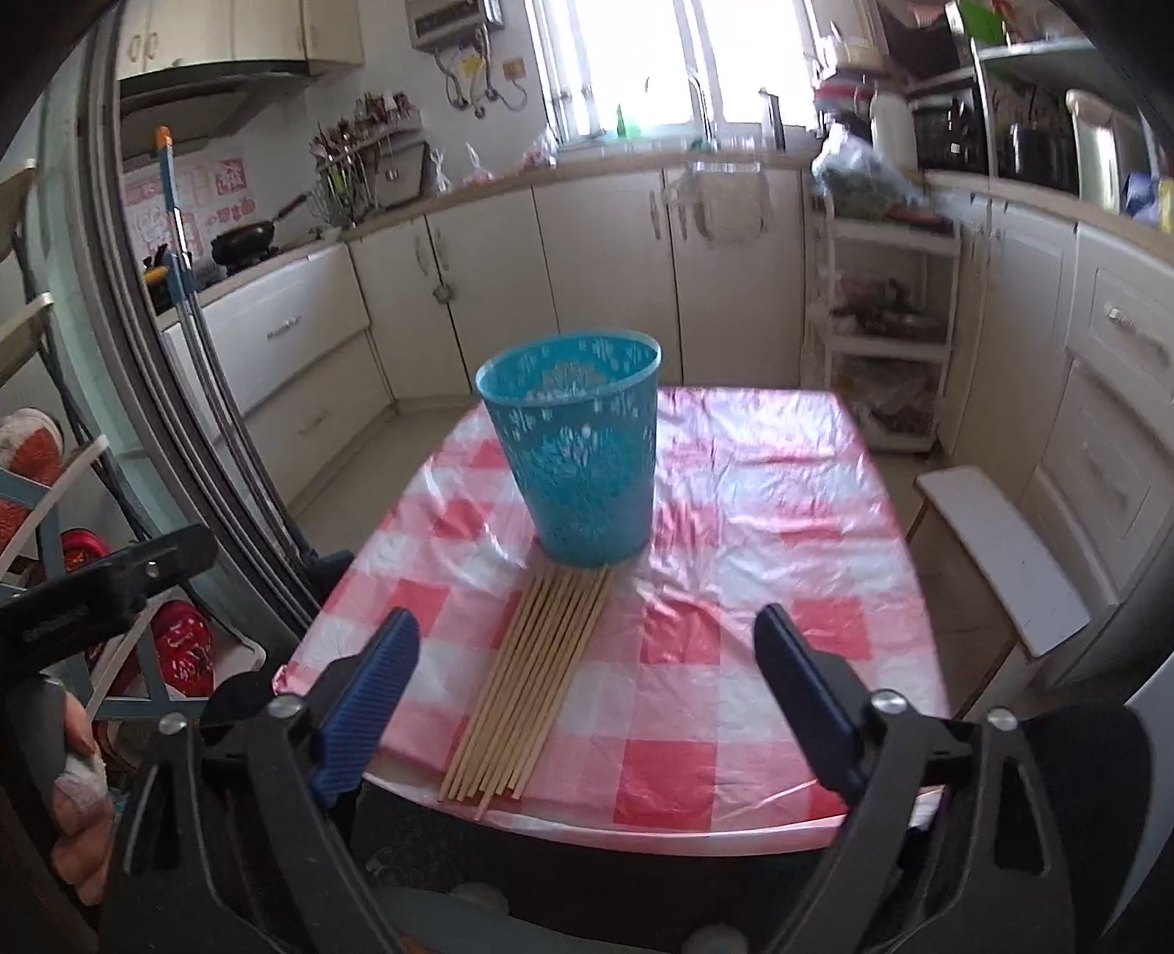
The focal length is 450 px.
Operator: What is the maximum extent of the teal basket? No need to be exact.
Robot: It comes to about 19 centimeters.
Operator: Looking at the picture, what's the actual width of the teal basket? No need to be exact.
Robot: 11 centimeters, roughly.
